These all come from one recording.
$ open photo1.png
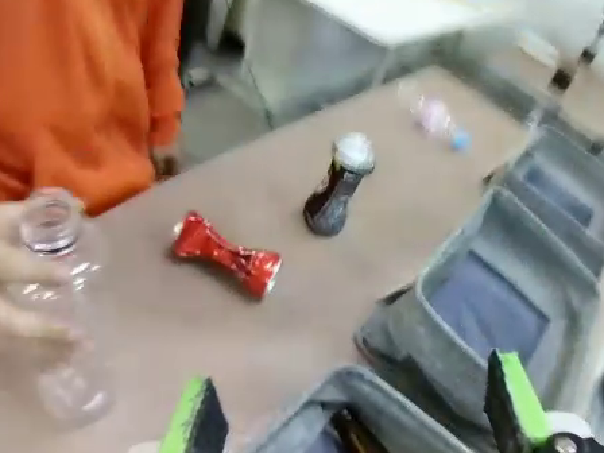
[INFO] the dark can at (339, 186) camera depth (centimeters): 57
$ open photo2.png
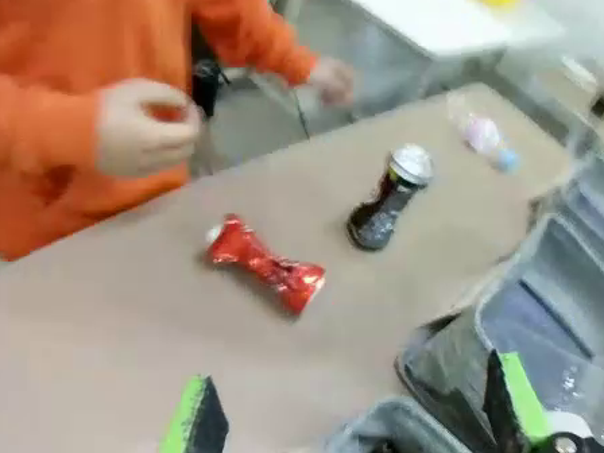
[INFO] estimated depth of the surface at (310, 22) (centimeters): 212
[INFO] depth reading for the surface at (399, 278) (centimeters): 56
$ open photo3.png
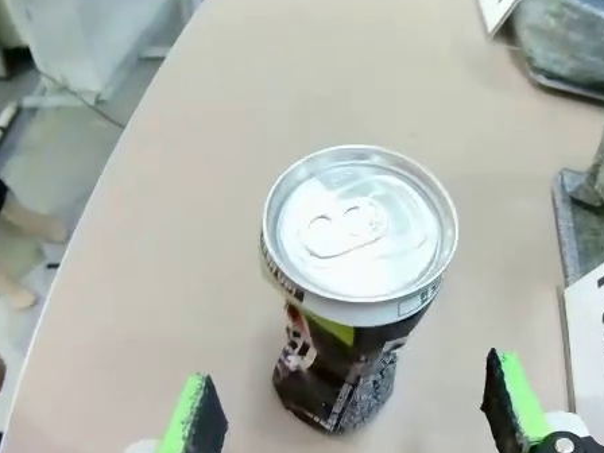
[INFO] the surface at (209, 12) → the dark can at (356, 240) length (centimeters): 39
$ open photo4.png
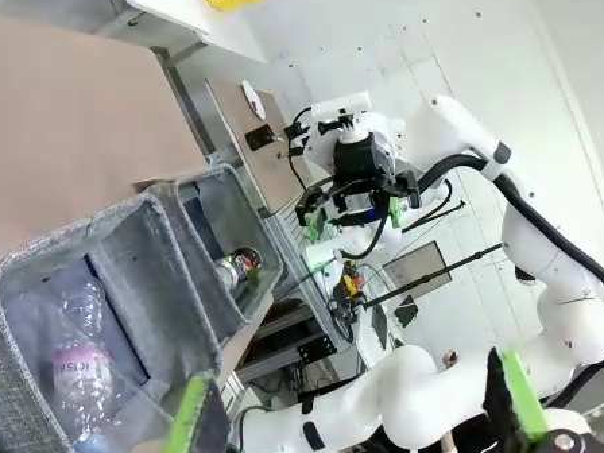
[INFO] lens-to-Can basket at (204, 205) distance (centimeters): 87
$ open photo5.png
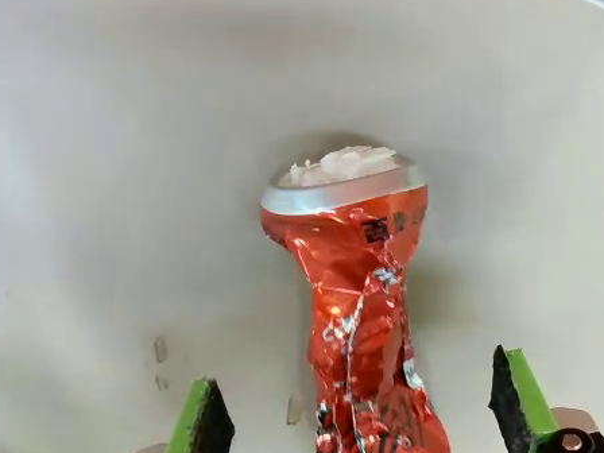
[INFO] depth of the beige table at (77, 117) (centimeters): 16
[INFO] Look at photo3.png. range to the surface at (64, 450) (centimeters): 21
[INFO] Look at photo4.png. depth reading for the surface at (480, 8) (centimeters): 291
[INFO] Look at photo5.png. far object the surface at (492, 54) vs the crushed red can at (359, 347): surface at (492, 54)
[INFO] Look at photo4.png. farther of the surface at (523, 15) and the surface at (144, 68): surface at (523, 15)
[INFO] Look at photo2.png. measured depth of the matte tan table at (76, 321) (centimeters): 41
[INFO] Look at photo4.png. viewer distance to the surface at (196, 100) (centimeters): 319
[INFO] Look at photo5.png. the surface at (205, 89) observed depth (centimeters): 16
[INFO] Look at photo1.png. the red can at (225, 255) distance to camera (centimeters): 51
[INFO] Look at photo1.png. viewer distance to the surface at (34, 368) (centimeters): 41
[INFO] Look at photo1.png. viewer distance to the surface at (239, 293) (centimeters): 53
